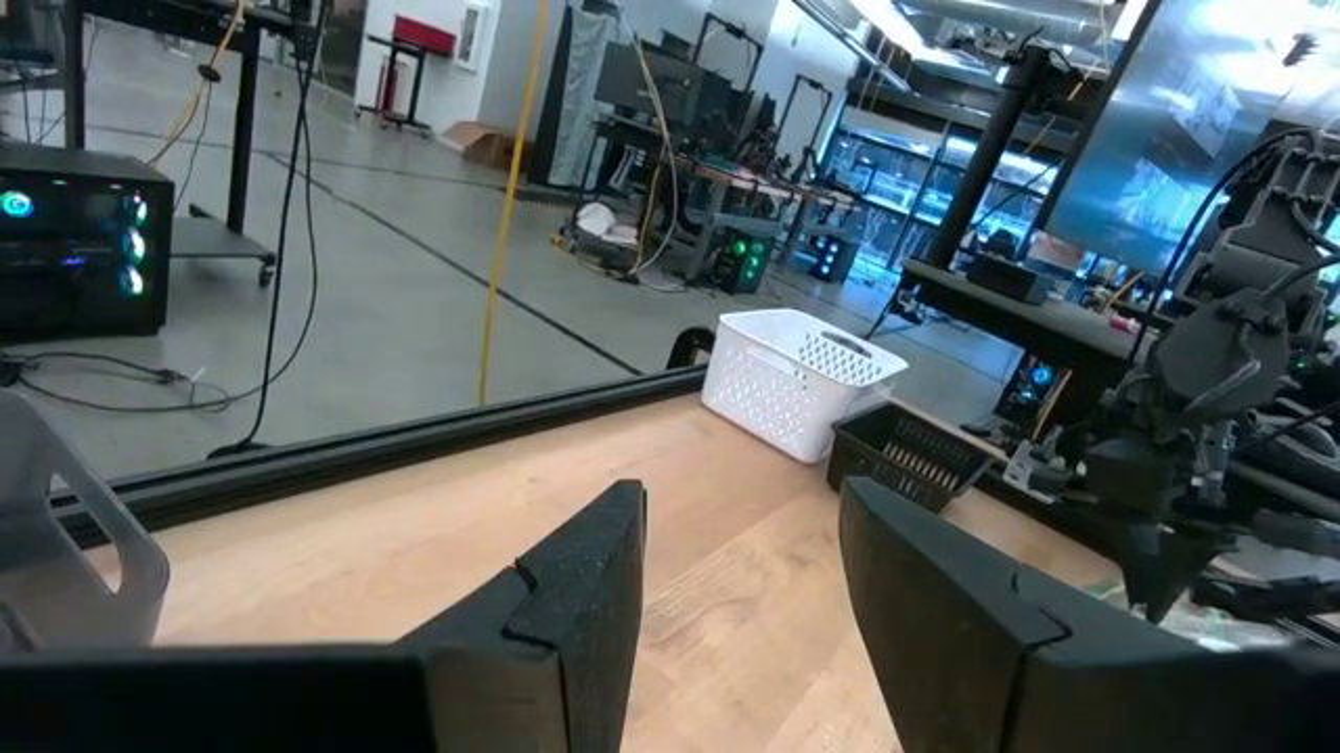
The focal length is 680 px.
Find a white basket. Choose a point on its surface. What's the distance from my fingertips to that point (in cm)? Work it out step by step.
Where the fingertips would meet: at (738, 501), depth ≈ 11.0 cm
White basket: at (792, 373), depth ≈ 58.0 cm
Ahead = object depth − fingertip depth = 58.0 − 11.0 = 47.0 cm
Right of the fingertips ≈ 9.0 cm
Down from the fingertips ≈ -2.7 cm
Total distance = √(ahead² + right² + down²) = √(47.0² + 9.0² + (-2.7)²) = 47.9 cm
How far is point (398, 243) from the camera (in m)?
3.648
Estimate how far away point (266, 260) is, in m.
2.635
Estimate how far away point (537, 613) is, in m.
0.064
